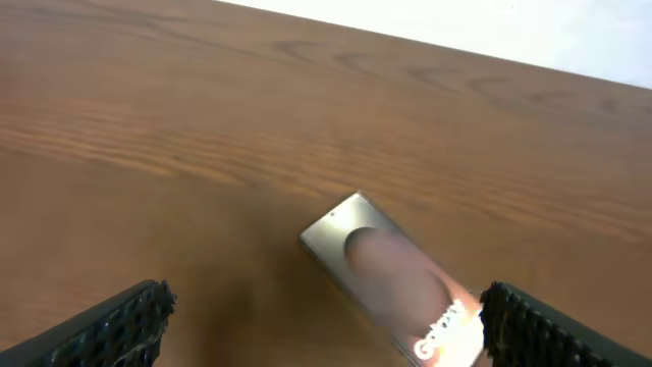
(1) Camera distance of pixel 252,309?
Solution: 24.4 centimeters
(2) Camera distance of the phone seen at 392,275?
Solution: 28.0 centimeters
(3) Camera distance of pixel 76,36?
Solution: 40.1 centimeters
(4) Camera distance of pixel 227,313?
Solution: 23.9 centimeters
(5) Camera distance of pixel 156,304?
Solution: 9.4 centimeters
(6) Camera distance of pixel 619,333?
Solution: 29.0 centimeters
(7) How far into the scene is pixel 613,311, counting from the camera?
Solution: 30.3 centimeters
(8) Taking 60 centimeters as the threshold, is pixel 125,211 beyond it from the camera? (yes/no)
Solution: no
